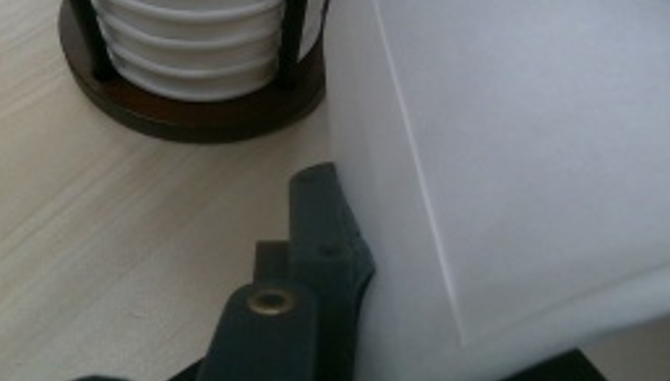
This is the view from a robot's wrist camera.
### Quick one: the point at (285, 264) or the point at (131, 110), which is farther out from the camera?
the point at (131, 110)

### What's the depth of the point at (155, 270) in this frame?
about 17.7 cm

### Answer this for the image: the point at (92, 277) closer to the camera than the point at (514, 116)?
no

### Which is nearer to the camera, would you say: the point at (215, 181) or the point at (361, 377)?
the point at (361, 377)

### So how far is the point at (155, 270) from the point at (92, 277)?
about 1.9 cm

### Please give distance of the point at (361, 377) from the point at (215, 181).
about 13.0 cm

